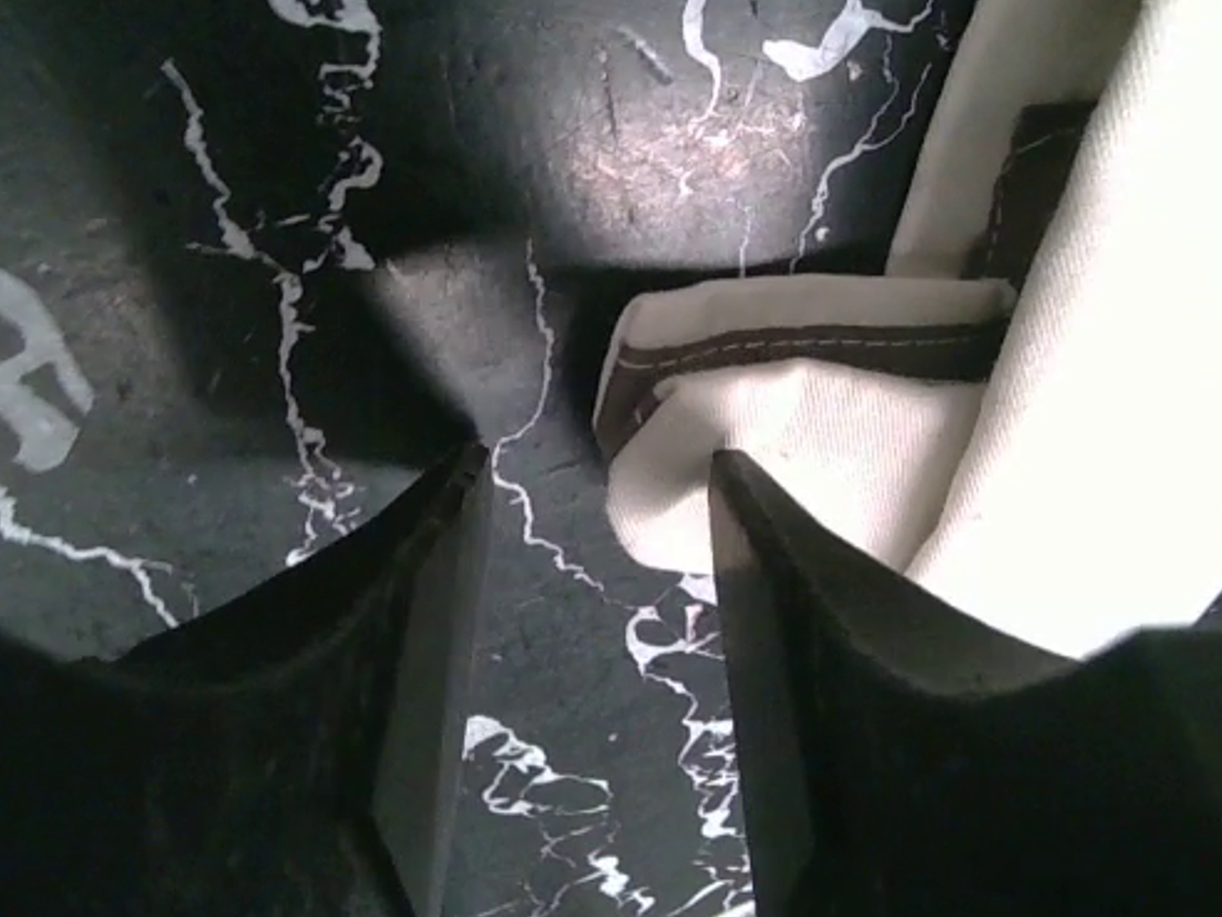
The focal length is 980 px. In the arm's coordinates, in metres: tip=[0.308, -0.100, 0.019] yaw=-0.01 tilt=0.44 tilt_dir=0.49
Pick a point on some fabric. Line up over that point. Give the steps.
Fabric: at (1210, 351)
Where the gripper would land: (585, 442)
Offset right in the picture ≈ 0.093 m
Offset up in the picture ≈ 0.013 m
Picture right, in the arm's axes = (cos(yaw), sin(yaw)) = (cos(-0.01), sin(-0.01)) = (1.000, -0.010)
Picture up, in the arm's axes = (-sin(yaw), cos(yaw)) = (0.010, 1.000)
Move = offset right × picture right + offset up × picture up = 0.093 × (1.000, -0.010) + 0.013 × (0.010, 1.000) = (0.093, 0.012) m
Target = tip + move = (0.308, -0.100) + (0.093, 0.012) = (0.401, -0.088) m
Distance to move = √(0.093² + 0.012²) = 0.094 m
Lined up before moving (within 0.02 m)? 0.094 ≥ 0.02, so no
